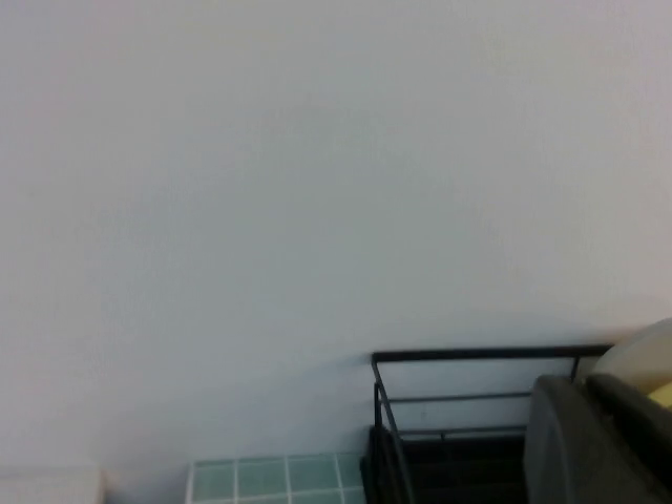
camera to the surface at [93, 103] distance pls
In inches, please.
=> Approx. 16.9 in.
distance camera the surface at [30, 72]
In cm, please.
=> Approx. 41.5 cm.
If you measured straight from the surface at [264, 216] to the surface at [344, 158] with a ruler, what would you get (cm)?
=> Approx. 7.6 cm.
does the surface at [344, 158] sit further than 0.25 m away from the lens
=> Yes.
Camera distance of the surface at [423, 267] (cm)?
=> Approx. 52.4 cm.
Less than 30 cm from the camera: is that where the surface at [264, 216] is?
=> No.
